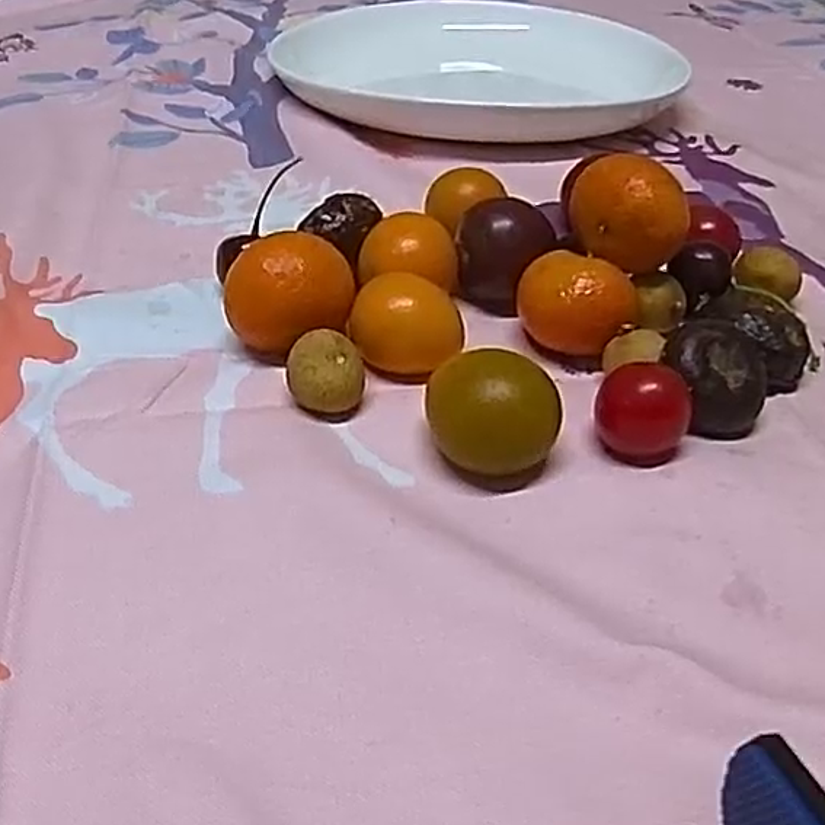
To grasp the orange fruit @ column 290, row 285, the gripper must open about 1.7 inches.
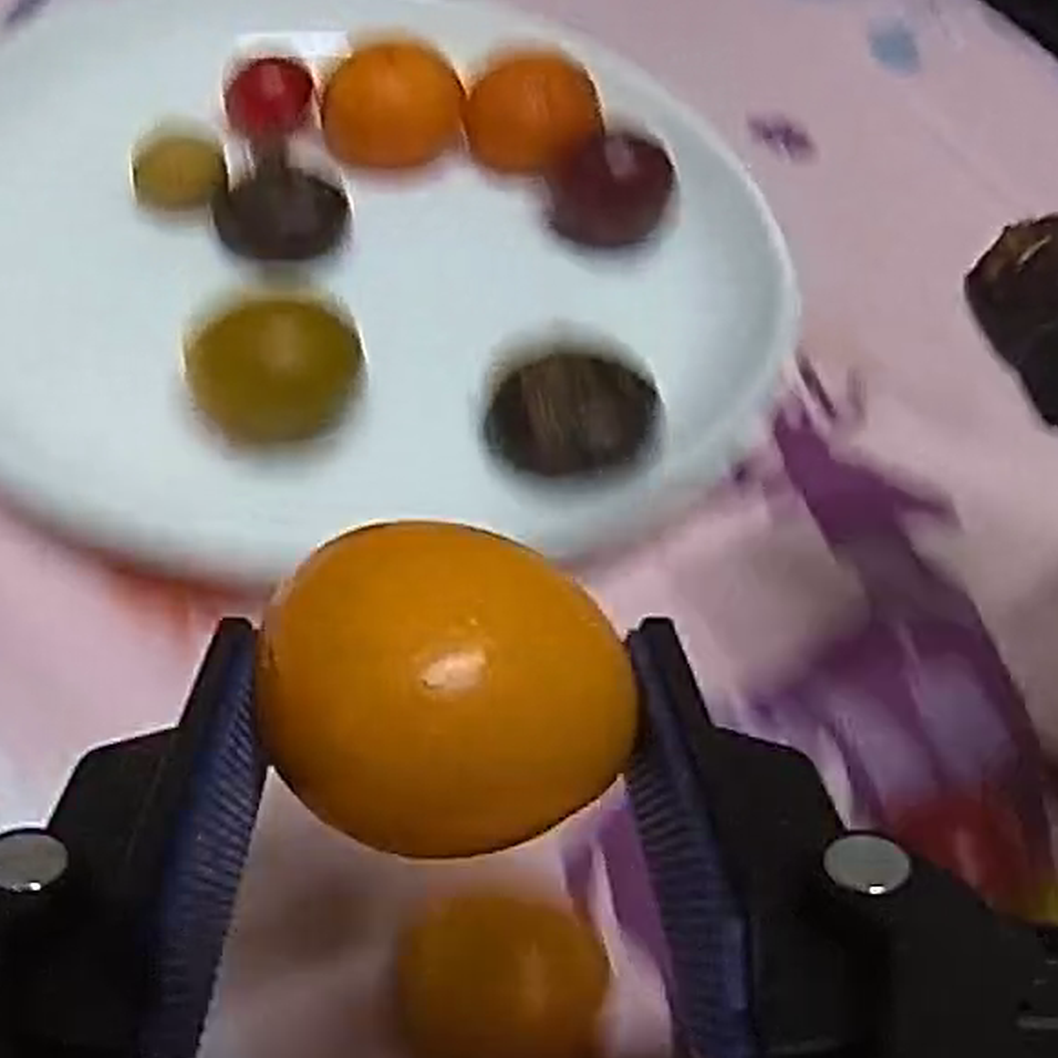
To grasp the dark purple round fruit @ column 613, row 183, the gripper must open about 1.5 inches.
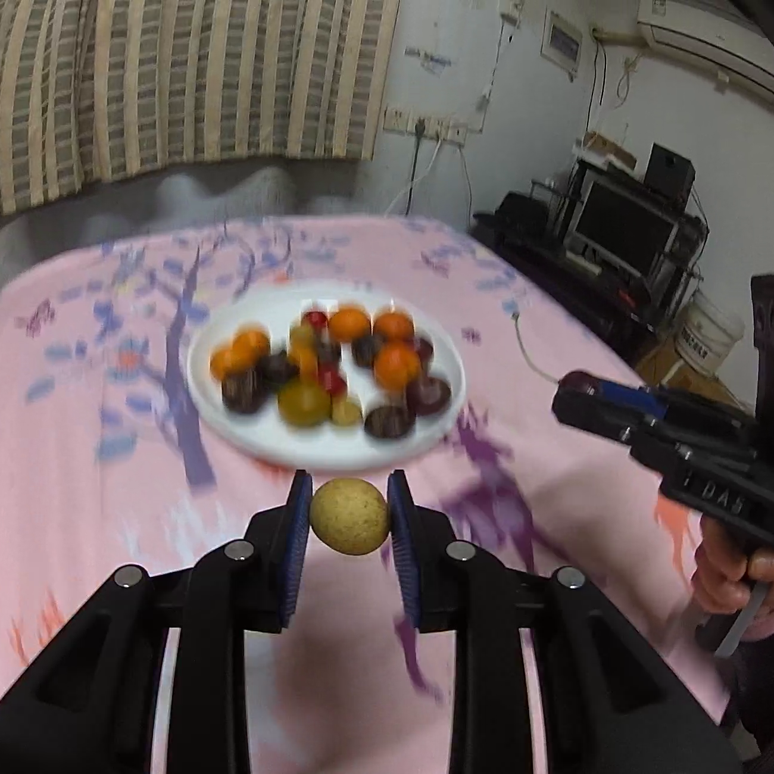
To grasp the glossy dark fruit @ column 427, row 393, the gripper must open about 1.5 inches.
